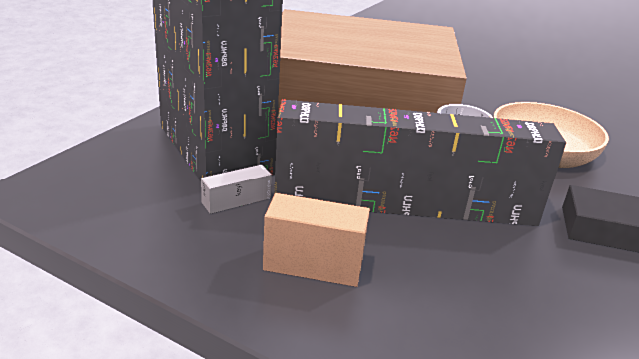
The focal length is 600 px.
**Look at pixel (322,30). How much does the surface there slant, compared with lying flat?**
0°

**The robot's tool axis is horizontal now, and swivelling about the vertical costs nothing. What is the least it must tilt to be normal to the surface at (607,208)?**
90°

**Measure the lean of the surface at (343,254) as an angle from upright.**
0°

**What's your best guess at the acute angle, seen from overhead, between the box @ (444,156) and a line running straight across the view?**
2°

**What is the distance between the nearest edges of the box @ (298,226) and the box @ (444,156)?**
5.4 centimetres

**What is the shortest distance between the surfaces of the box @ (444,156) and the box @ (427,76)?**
11.0 centimetres

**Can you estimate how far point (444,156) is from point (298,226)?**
13.8 centimetres

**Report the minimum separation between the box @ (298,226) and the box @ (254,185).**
5.6 centimetres

